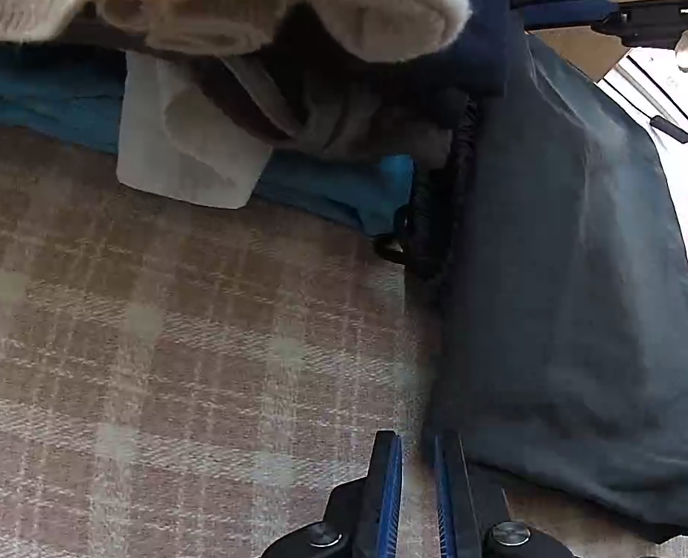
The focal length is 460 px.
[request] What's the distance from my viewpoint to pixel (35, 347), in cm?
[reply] approximately 13.7 centimeters
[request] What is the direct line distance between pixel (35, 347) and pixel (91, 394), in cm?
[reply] approximately 2.8 centimeters
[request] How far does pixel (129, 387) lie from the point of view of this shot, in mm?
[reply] approximately 147 millimeters
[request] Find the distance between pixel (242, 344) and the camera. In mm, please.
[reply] approximately 172 millimeters
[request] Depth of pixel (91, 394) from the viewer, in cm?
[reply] approximately 14.0 centimeters
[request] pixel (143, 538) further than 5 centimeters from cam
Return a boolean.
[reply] true
